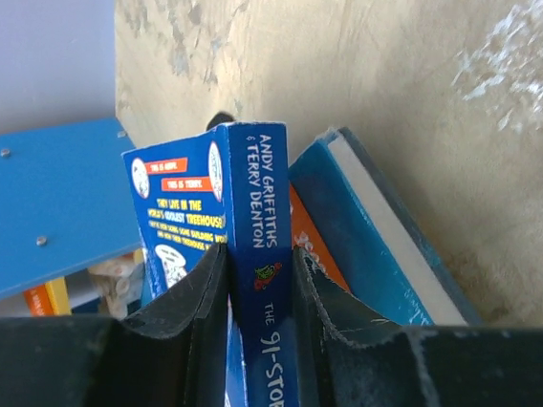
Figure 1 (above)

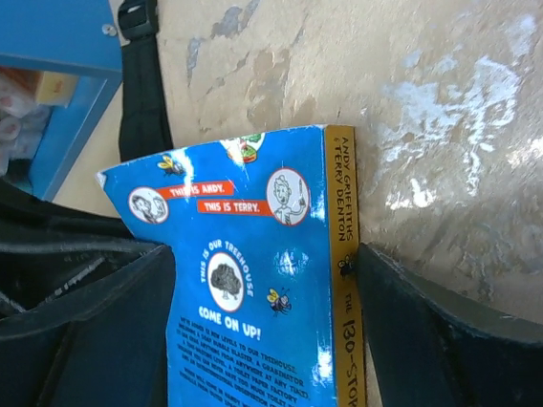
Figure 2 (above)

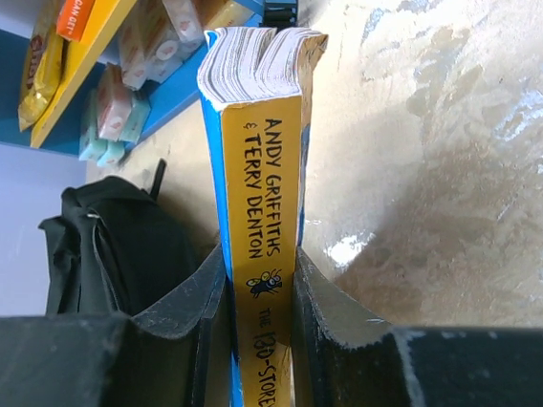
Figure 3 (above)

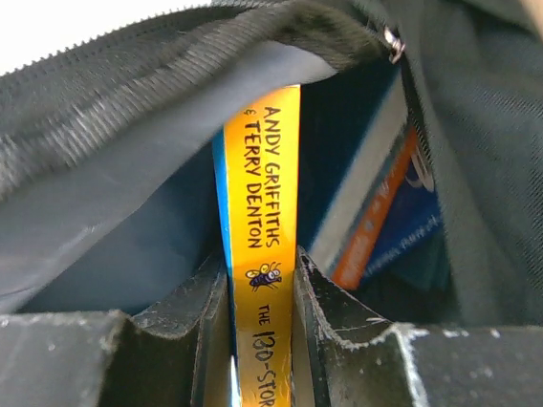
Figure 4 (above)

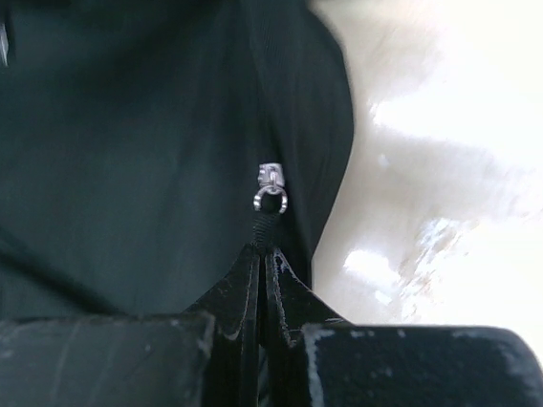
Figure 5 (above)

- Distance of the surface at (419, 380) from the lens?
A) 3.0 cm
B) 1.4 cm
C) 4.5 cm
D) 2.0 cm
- A) 3.0 cm
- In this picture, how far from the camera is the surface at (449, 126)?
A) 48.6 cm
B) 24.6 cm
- B) 24.6 cm
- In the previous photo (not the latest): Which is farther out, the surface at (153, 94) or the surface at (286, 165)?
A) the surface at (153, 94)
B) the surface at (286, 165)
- B) the surface at (286, 165)
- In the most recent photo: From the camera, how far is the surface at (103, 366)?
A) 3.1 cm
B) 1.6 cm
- A) 3.1 cm
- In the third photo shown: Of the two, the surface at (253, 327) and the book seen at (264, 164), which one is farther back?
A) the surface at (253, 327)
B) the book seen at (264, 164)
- A) the surface at (253, 327)
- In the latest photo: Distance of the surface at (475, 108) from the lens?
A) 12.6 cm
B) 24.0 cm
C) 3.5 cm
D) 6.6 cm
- B) 24.0 cm
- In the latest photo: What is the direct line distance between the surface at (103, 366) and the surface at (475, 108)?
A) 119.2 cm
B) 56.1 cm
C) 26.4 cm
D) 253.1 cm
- C) 26.4 cm
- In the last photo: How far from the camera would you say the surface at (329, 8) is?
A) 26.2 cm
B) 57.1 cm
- A) 26.2 cm
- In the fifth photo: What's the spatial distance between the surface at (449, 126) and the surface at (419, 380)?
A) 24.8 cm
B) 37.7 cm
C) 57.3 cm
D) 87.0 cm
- A) 24.8 cm
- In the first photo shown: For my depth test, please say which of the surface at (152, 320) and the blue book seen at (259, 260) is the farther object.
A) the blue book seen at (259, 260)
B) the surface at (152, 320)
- A) the blue book seen at (259, 260)
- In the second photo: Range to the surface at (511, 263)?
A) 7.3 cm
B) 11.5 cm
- B) 11.5 cm
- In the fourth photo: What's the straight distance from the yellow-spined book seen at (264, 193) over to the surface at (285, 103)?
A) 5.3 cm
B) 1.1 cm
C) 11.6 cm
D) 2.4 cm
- D) 2.4 cm
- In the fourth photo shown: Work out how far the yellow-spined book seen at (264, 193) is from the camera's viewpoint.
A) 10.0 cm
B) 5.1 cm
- A) 10.0 cm
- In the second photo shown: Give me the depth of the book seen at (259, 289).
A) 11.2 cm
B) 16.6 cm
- B) 16.6 cm
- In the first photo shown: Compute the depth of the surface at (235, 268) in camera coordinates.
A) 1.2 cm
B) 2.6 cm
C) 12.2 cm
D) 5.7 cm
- C) 12.2 cm
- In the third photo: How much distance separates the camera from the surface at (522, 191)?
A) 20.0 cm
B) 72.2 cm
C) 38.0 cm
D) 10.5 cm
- A) 20.0 cm
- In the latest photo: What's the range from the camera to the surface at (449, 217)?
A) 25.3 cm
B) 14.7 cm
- A) 25.3 cm
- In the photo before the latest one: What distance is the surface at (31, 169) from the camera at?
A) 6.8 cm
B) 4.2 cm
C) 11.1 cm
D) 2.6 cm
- A) 6.8 cm
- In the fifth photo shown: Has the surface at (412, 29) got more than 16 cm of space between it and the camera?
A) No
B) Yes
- B) Yes
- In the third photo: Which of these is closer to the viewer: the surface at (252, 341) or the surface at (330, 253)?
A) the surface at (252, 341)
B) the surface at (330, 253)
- A) the surface at (252, 341)
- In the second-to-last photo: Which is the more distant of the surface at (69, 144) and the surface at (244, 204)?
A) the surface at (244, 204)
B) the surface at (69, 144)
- A) the surface at (244, 204)
